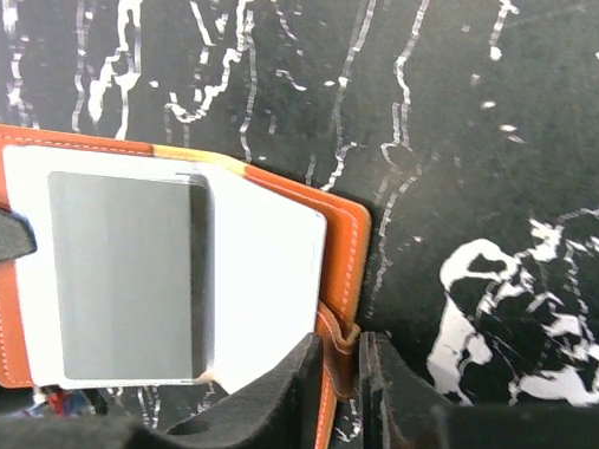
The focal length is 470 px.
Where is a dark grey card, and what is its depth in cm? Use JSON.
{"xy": [130, 236], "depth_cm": 16.8}
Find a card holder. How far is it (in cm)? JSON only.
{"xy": [347, 230], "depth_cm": 14.3}
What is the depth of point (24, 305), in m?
0.175
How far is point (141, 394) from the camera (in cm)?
28.2
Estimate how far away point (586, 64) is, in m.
0.099
